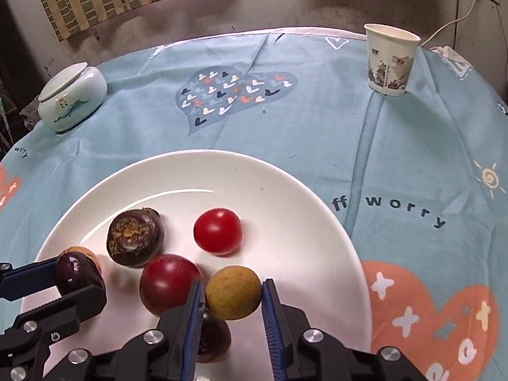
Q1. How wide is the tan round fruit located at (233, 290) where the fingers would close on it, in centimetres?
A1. I'd say 2.5 centimetres.

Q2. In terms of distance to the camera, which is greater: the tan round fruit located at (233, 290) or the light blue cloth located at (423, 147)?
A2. The light blue cloth is farther.

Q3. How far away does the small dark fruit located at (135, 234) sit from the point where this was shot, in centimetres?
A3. About 17.3 centimetres.

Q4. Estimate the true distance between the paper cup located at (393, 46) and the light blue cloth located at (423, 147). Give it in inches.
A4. Best guess: 4.8 inches.

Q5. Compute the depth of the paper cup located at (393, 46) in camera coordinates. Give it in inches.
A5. That's 7.7 inches.

